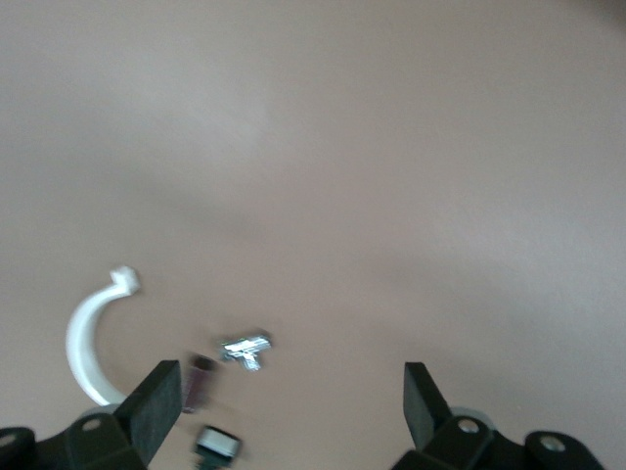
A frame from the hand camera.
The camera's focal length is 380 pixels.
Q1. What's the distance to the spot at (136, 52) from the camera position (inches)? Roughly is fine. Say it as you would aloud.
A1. seventeen inches

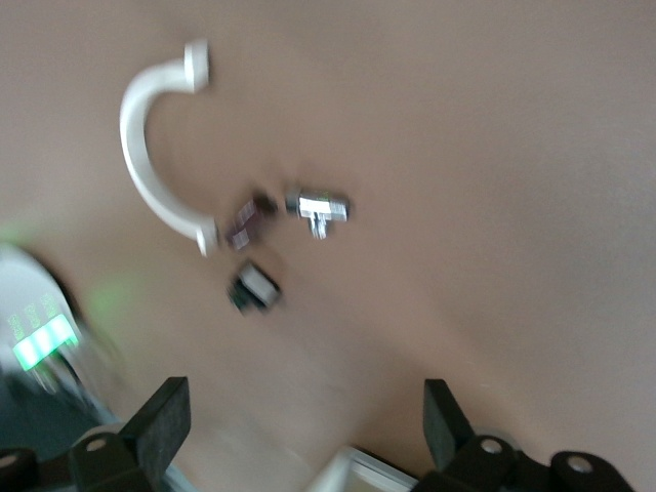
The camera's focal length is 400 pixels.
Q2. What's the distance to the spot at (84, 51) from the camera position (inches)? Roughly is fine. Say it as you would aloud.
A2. fifteen inches

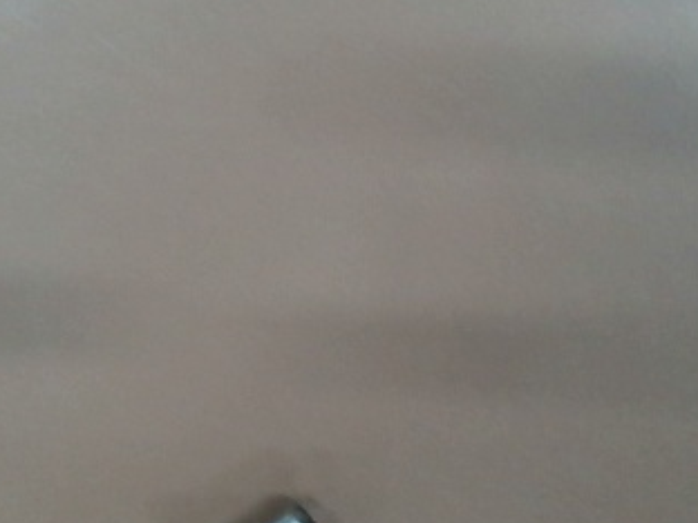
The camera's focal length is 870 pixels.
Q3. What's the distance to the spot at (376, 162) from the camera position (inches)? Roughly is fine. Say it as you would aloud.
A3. twelve inches

